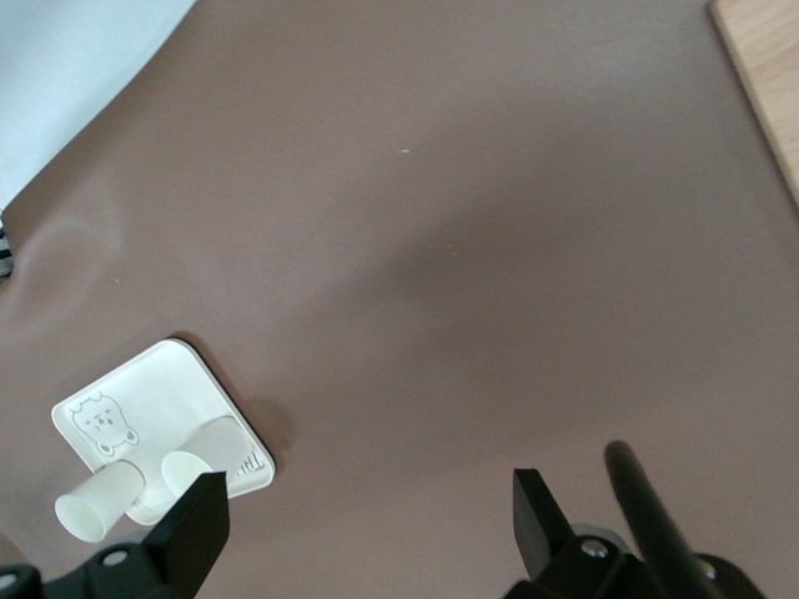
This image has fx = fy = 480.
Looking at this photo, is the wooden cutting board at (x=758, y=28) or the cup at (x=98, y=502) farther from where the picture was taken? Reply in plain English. Of the wooden cutting board at (x=758, y=28) and the cup at (x=98, y=502), the one with the larger depth is the cup.
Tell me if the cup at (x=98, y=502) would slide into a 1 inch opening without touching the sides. no
